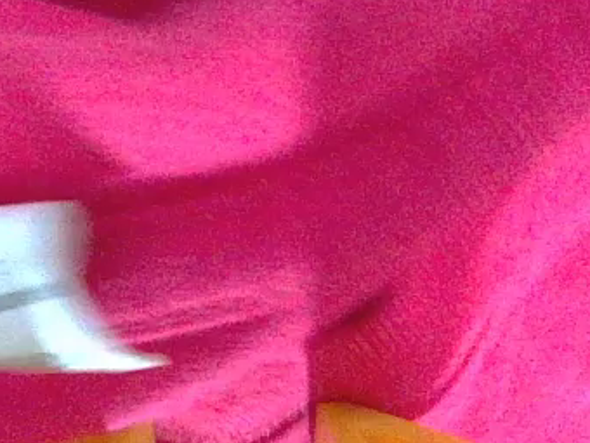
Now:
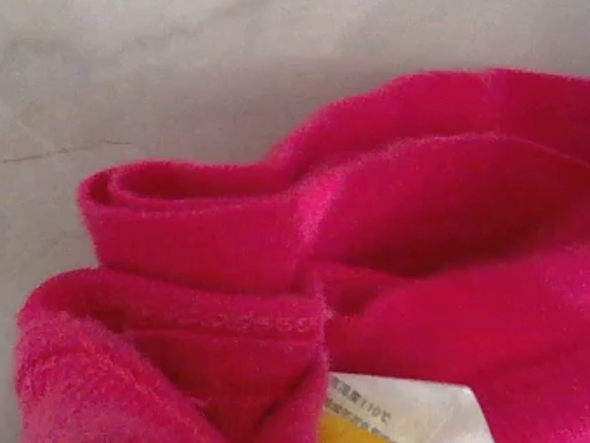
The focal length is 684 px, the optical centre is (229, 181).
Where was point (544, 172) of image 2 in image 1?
out of view
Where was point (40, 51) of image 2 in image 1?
out of view
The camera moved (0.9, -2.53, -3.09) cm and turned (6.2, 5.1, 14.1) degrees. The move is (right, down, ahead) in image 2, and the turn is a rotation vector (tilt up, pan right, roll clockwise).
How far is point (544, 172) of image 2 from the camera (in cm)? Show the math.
Same point in image 1: out of view, so can't triangulate
Depth by eye ≈ 12.1 cm
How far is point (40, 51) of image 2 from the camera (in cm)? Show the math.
Same point in image 1: out of view, so can't triangulate
Depth by eye ≈ 10.7 cm
